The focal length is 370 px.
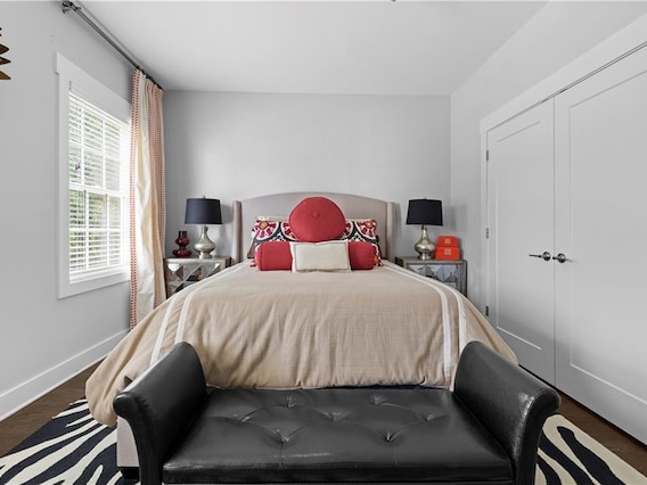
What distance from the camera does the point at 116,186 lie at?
10.8 ft

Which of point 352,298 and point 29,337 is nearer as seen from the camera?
point 352,298

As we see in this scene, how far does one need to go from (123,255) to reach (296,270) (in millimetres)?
1756

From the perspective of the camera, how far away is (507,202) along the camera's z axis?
10.0 feet

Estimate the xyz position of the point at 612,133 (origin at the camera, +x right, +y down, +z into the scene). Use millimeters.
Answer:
(1565, -590, 2048)

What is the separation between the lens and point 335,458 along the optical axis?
1.08 meters

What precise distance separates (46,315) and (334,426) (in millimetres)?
2139

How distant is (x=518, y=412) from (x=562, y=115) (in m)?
2.07

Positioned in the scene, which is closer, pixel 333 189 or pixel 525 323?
pixel 525 323

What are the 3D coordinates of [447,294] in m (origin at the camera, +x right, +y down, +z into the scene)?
(0.61, 0.25, 1.84)

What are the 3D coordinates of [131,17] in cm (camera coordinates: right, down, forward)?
(-137, -160, 264)

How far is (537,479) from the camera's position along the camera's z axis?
1543mm

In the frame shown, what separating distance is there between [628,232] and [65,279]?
3.39m

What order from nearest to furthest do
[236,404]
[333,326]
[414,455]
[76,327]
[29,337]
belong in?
1. [414,455]
2. [236,404]
3. [333,326]
4. [29,337]
5. [76,327]

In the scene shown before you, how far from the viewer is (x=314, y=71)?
3.48m

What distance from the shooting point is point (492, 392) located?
125cm

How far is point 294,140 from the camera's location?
4.02 metres

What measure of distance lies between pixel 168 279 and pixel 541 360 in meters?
3.29

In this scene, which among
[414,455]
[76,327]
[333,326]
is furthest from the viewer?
[76,327]

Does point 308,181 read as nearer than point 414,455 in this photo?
No

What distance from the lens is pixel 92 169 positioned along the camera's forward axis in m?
2.94

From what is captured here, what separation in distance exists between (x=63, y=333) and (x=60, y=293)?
28 centimetres

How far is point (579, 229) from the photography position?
90.1 inches
